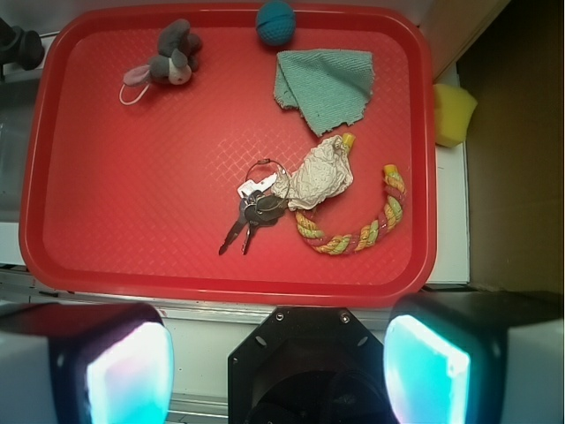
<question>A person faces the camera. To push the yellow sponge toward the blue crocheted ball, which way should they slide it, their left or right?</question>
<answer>right</answer>
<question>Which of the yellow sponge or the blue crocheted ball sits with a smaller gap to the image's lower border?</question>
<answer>the yellow sponge</answer>
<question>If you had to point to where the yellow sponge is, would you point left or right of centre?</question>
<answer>right</answer>
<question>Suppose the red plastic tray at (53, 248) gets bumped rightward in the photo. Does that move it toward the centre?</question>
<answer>yes</answer>
